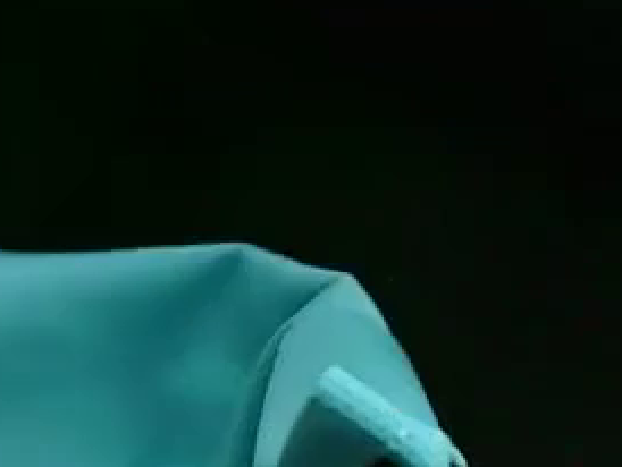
* **point-to-point distance the surface at (x=389, y=130)–the surface at (x=591, y=7):** 9.8 cm.
* **the surface at (x=480, y=125) range from camera:** 36.9 cm.
* **depth at the surface at (x=389, y=130):** 36.4 cm.
* **depth reading for the surface at (x=511, y=359):** 33.8 cm.
* **the surface at (x=573, y=191) distance from viewpoint:** 36.3 cm.
* **depth of the surface at (x=591, y=7):** 39.2 cm.
